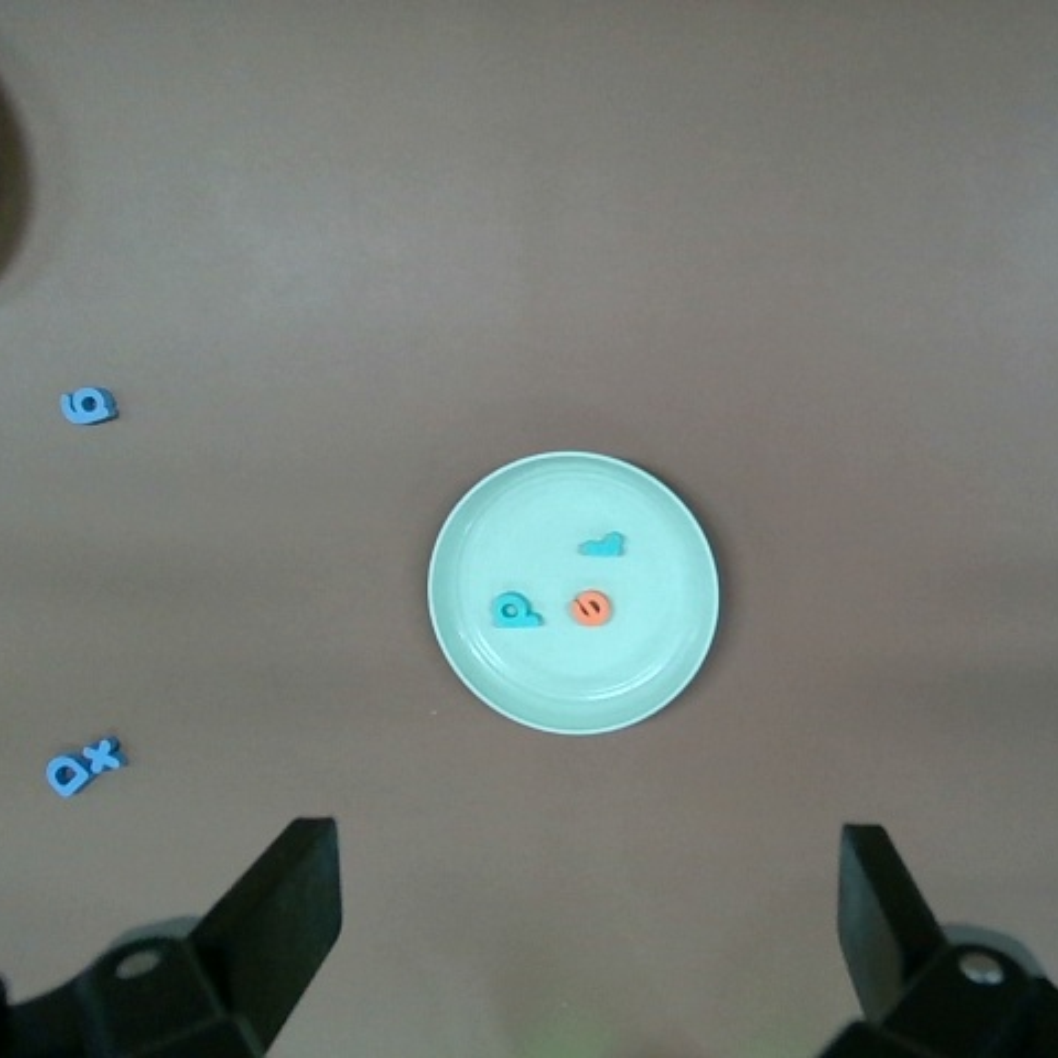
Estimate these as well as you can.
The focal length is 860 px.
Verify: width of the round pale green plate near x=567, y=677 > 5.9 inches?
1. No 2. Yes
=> 2.
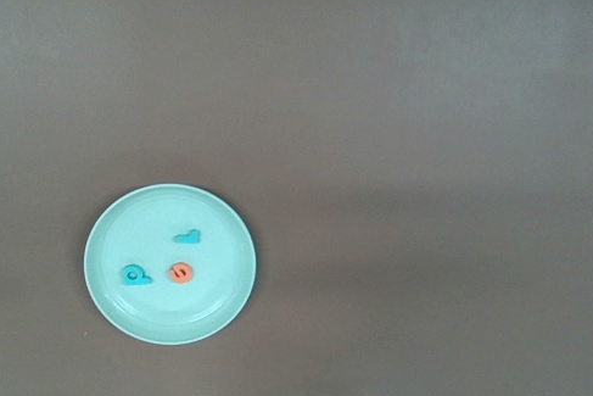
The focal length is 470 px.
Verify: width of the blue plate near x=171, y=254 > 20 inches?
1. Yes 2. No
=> 2.
